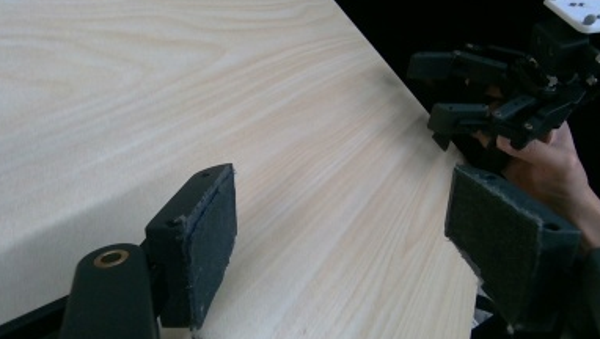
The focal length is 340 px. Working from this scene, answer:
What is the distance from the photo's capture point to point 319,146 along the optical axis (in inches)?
8.59

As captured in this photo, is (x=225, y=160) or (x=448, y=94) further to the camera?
(x=448, y=94)

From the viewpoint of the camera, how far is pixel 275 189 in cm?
17.7

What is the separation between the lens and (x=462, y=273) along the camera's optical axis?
24.2 centimetres

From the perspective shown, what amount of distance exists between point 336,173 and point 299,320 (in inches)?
3.78

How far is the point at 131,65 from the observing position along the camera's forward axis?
163 millimetres

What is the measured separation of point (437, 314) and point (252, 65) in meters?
0.194

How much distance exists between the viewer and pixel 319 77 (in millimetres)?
264

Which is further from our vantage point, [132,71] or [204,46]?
[204,46]

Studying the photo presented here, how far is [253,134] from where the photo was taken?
7.42 inches

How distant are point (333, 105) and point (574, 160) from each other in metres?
0.213

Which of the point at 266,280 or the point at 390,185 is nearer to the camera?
the point at 266,280

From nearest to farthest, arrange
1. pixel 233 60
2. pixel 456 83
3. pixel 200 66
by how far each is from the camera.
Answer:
pixel 200 66 → pixel 233 60 → pixel 456 83

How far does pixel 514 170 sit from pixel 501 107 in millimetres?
121

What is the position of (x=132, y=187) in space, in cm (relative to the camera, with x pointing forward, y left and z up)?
(13.4, 6.4, -0.7)

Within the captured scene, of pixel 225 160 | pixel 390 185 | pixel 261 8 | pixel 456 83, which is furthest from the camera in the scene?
pixel 456 83

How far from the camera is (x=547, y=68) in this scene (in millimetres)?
258

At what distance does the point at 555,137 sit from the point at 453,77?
0.103m

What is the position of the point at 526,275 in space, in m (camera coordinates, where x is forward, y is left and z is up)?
(0.067, -0.046, -0.021)

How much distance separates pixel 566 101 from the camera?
0.818 feet

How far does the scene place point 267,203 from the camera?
0.170 meters

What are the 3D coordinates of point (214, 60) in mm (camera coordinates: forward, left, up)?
(201, 50, 64)

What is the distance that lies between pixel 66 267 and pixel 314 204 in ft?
0.376
